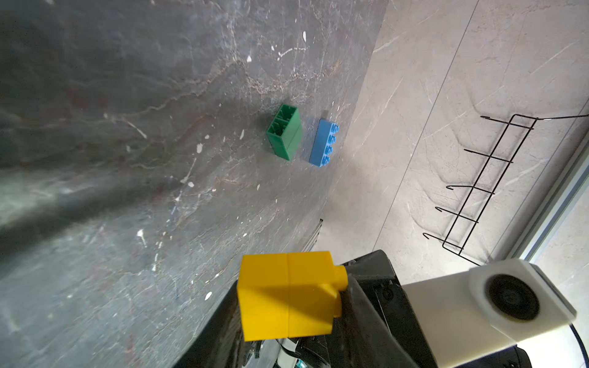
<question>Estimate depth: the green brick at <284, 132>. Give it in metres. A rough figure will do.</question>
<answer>The scene depth at the green brick at <284, 132> is 0.17 meters.</answer>
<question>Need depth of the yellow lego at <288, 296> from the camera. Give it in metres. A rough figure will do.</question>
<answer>The yellow lego at <288, 296> sits 0.08 meters from the camera.</answer>
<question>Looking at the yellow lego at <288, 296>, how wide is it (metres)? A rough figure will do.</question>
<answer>The yellow lego at <288, 296> is roughly 0.04 meters across.</answer>
